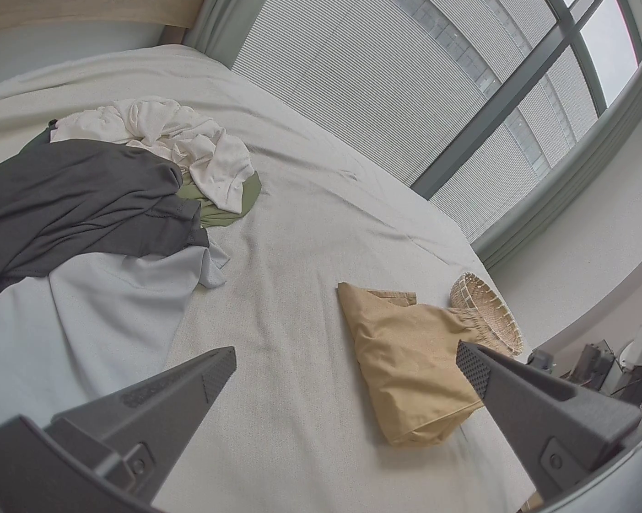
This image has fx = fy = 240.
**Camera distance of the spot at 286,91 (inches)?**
40.3 inches

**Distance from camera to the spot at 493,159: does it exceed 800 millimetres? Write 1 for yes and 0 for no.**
1

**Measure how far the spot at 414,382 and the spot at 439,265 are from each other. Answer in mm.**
553 millimetres

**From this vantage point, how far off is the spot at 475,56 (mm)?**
883 millimetres

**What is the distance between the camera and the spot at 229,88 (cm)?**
68.1 centimetres

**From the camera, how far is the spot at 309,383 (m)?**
0.263 metres

